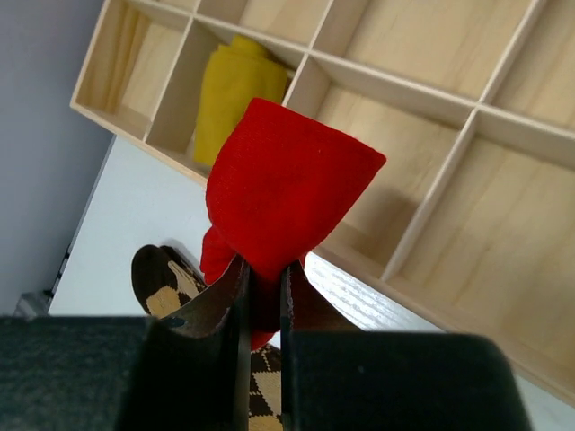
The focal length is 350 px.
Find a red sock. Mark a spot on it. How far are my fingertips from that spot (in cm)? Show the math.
Where the fingertips would meet: pixel (272, 259), depth ~ 14.9 cm
Red sock: pixel (288, 175), depth ~ 12.3 cm
Ahead = object depth - fingertip depth = 12.3 - 14.9 = -2.6 cm
Right of the fingertips ~ 0.7 cm
Down from the fingertips ~ -3.2 cm
Distance = sqrt(ahead**2 + right**2 + down**2) = sqrt((-2.6)**2 + 0.7**2 + (-3.2)**2) = 4.2 cm
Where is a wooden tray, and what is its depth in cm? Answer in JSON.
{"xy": [458, 87], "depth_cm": 22.7}
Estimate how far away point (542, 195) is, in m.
0.206
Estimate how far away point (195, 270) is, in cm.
32.0
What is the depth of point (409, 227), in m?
0.196
